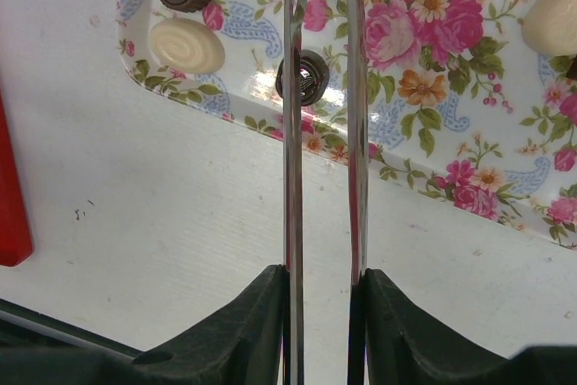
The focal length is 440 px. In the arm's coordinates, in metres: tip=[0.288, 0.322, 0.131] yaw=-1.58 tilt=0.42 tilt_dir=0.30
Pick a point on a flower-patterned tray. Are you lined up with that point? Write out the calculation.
Flower-patterned tray: at (548, 154)
Where the gripper would land: (352, 158)
Offset right in the picture ~ 0.107 m
Offset up in the picture ~ 0.009 m
Picture right, in the arm's axes = (cos(yaw), sin(yaw)) = (cos(-1.58), sin(-1.58)) = (-0.009, -1.000)
Picture up, in the arm's axes = (-sin(yaw), cos(yaw)) = (1.000, -0.009)
Move = offset right * picture right + offset up * picture up = 0.107 * (-0.009, -1.000) + 0.009 * (1.000, -0.009) = (0.008, -0.107) m
Target = tip + move = (0.288, 0.322) + (0.008, -0.107) = (0.296, 0.215) m
Length of the move = sqrt(0.008**2 + (-0.107)**2) = 0.107 m
Lined up (within 0.02 m)? 0.107 >= 0.02, so no
